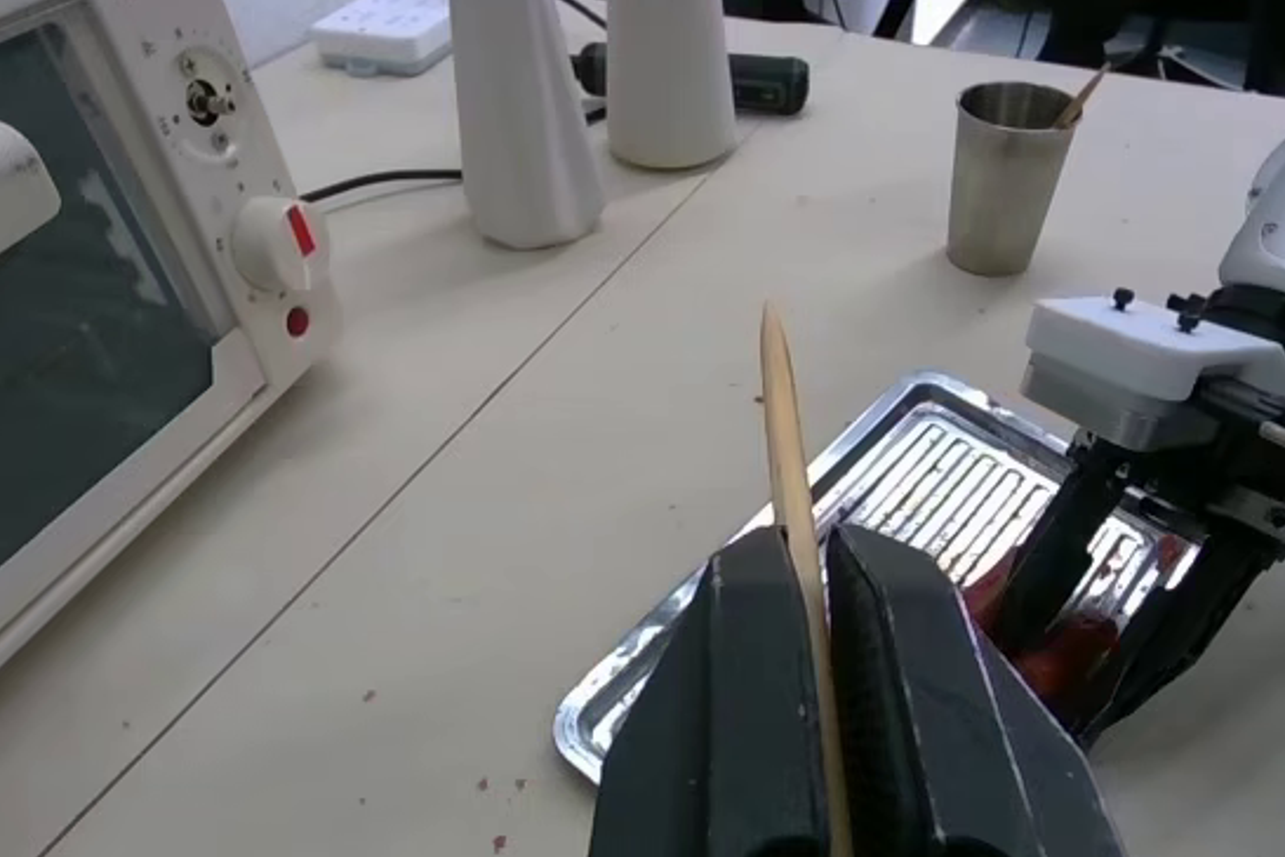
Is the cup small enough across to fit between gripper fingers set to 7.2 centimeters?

yes

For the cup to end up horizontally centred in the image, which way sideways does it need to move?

left

